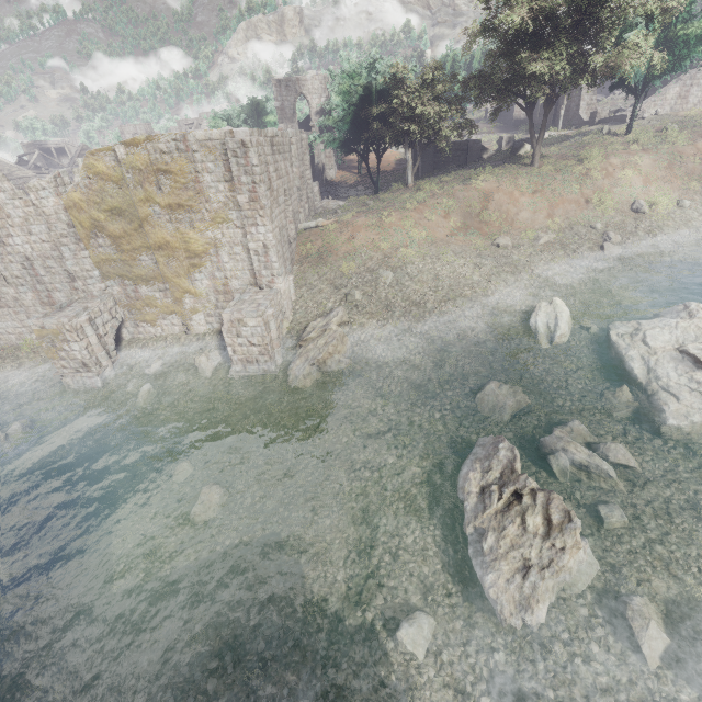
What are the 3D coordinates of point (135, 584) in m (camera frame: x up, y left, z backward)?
(-6.85, 6.34, -10.32)

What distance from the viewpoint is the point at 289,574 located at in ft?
31.9

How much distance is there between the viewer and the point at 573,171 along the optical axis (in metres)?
25.6

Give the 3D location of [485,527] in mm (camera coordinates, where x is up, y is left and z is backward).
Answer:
(-4436, -3385, -8844)

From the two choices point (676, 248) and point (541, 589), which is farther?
point (676, 248)

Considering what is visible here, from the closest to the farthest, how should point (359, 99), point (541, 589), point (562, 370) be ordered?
point (541, 589), point (562, 370), point (359, 99)

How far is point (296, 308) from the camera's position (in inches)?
791

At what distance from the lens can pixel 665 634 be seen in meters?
7.29

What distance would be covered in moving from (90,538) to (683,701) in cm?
1596

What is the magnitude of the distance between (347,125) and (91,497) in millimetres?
30718

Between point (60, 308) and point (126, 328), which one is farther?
point (126, 328)

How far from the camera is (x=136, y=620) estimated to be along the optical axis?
31.1ft

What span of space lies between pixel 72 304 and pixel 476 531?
70.1 feet

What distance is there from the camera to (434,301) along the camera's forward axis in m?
19.2

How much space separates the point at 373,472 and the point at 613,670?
7.07 m

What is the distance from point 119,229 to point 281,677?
62.2 ft

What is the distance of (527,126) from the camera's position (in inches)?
2010

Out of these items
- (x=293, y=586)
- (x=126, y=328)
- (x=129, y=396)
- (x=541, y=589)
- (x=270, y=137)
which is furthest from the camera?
(x=126, y=328)

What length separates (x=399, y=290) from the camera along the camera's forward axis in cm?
2009

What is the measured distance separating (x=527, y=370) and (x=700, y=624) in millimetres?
8953

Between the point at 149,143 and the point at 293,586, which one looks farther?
the point at 149,143

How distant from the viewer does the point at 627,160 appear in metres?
25.8

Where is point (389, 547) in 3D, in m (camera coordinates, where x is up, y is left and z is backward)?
(-5.52, -1.09, -9.84)
